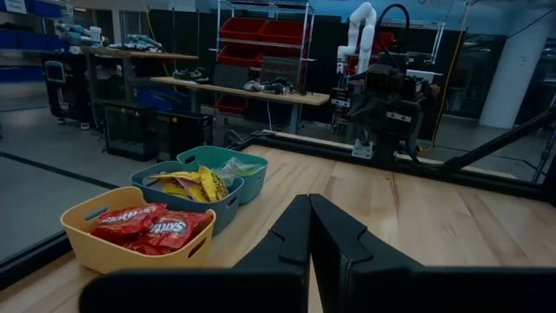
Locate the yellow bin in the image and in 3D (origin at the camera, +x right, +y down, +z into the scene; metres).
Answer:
(96, 253), at (-0.191, 0.098, 0.290)

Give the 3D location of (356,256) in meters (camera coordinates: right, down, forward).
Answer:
(0.017, 0.021, 0.061)

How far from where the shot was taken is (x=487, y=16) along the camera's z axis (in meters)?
3.96

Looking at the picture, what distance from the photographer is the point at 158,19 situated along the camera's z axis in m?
4.01

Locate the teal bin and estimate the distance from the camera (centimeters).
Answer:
[256,184], 48.8 centimeters

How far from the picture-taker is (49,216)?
1.74 m

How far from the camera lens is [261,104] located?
3.00 metres

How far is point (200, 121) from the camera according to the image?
2468 mm

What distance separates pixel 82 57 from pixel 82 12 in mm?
1615

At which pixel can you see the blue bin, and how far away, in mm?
(228,209), 396 mm

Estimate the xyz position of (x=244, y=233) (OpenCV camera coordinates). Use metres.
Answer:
(-0.051, 0.106, 0.405)

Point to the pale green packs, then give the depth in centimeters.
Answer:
(235, 168), 49.3 centimeters

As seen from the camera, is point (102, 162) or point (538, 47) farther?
point (538, 47)

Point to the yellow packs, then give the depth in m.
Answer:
(195, 184), 0.395 m

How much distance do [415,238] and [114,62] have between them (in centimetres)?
394.1

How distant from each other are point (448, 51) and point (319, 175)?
4.30 metres

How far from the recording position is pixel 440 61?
13.041 ft

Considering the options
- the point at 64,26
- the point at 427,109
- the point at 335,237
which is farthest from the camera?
the point at 64,26

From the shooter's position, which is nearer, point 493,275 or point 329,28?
point 493,275

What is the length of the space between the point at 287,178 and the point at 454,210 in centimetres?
33.4

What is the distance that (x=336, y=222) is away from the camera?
80mm

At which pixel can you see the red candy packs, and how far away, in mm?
(152, 228), 314 mm

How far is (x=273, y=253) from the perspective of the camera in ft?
0.21
